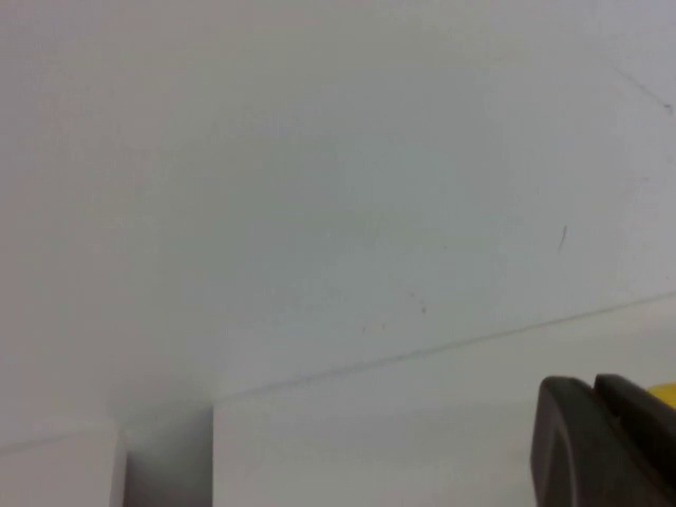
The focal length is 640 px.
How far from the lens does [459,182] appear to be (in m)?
0.572

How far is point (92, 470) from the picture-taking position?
562 mm

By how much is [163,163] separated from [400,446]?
298 mm

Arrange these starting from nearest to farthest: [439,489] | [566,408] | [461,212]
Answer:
[566,408] < [439,489] < [461,212]

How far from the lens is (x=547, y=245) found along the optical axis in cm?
62.0

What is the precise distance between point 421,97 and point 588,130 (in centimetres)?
16.6

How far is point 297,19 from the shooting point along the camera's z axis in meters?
0.487

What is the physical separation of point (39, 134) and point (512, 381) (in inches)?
17.38

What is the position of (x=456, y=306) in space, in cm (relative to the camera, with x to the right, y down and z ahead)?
(12.1, 4.4, 62.8)

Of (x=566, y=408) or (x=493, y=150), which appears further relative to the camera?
(x=493, y=150)

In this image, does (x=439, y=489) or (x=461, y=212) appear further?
(x=461, y=212)

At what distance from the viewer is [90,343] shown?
581 millimetres

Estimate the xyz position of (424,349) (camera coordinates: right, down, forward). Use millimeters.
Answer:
(90, 87, 638)

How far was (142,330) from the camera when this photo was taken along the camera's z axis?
581 millimetres

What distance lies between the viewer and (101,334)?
22.80 inches

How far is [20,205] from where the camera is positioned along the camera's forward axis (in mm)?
520

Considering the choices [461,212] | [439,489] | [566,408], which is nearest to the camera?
[566,408]

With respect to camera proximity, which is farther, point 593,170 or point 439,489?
point 593,170

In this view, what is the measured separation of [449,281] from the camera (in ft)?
2.017

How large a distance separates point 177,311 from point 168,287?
24 millimetres

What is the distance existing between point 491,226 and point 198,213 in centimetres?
27.0

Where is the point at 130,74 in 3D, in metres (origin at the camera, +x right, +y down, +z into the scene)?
(-0.153, -0.141, 0.482)

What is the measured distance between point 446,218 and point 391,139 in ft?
0.309
